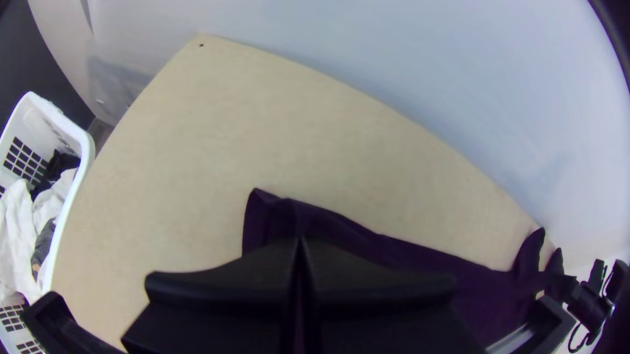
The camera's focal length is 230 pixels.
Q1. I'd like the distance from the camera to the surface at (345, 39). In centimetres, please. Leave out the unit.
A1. 24.4

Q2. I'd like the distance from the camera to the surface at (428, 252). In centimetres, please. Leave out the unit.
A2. 23.9

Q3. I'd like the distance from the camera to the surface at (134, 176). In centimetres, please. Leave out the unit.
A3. 18.0

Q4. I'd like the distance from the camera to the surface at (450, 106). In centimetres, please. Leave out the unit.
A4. 28.1

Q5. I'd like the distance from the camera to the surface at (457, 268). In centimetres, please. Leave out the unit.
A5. 24.2

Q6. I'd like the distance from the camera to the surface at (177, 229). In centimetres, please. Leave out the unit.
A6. 17.9

